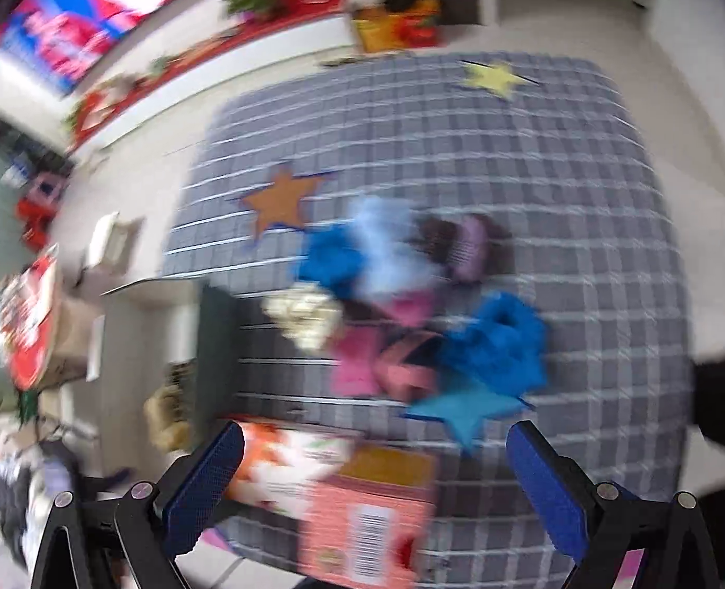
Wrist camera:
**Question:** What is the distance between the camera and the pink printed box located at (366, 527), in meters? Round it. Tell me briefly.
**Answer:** 0.15 m, roughly.

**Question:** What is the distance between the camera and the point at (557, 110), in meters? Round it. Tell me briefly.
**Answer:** 0.35 m, roughly.

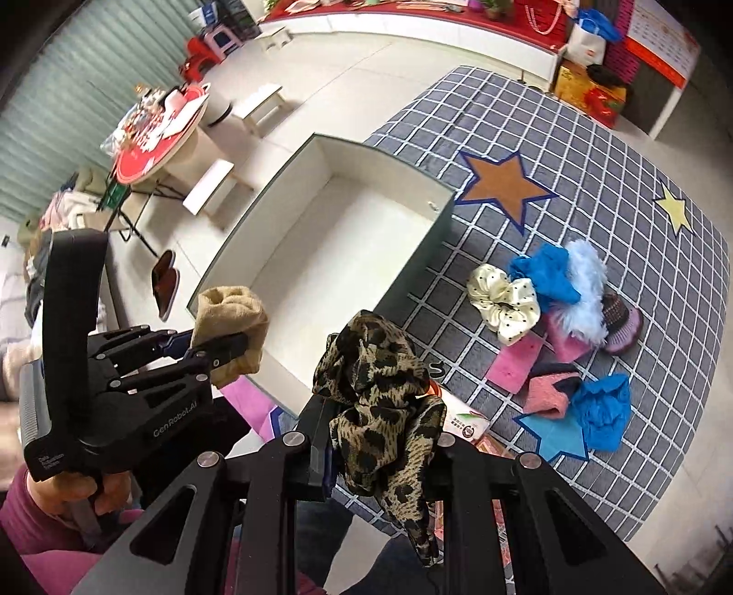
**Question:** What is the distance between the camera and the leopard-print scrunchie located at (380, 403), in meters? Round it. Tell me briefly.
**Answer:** 0.08 m, roughly.

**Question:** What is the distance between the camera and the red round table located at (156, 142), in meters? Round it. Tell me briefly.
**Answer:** 0.88 m, roughly.

